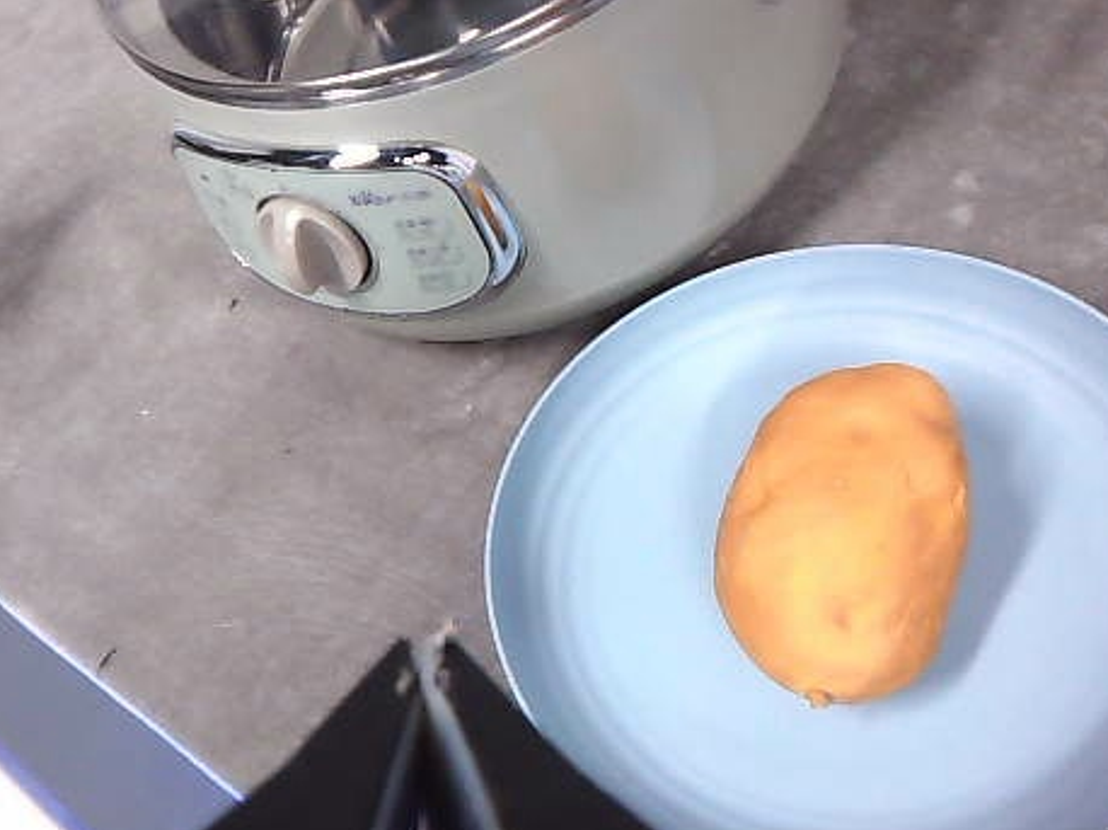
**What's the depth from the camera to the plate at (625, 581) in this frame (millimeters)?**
342 mm.

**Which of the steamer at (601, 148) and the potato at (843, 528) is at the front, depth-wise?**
The potato.

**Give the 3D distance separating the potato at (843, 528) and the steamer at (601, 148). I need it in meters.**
0.128 m.

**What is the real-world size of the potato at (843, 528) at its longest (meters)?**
0.088 m.

